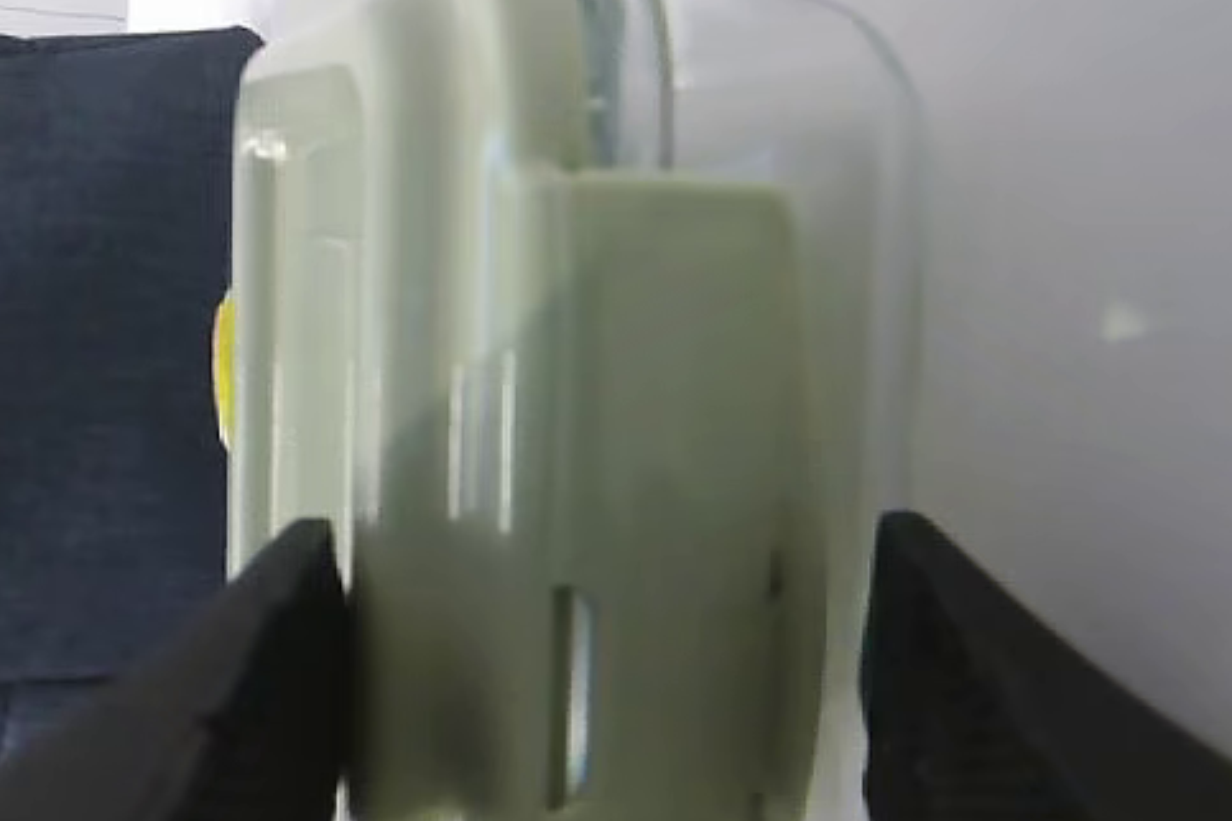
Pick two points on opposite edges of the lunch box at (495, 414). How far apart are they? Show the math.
Physical size ≈ 8.4 cm
Opposite edges: (238, 412), (909, 419)
Size in the image = √((909 - 238)² + (419 - 412)²) = 671 px
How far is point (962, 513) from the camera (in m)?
0.134
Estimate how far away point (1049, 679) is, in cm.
8.7
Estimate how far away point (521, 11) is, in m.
0.092
